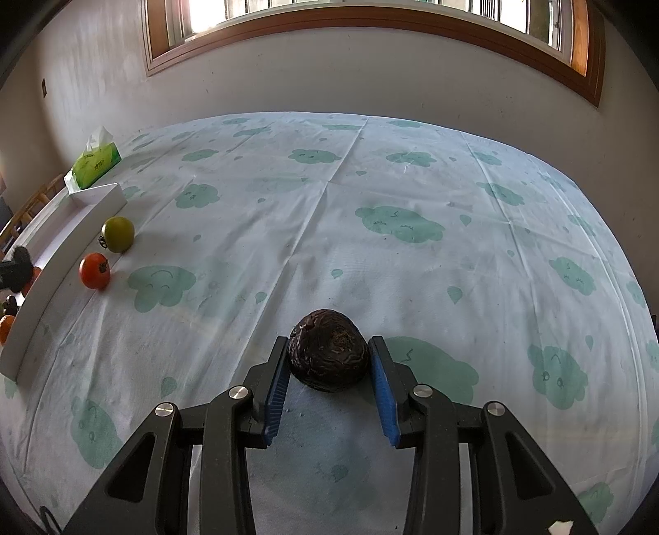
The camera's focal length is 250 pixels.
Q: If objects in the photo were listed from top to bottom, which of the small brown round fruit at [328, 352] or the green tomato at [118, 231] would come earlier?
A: The green tomato.
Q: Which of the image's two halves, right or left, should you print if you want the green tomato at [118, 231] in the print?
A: Left.
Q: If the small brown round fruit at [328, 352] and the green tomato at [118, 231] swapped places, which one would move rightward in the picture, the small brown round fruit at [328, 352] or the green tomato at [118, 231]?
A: The green tomato.
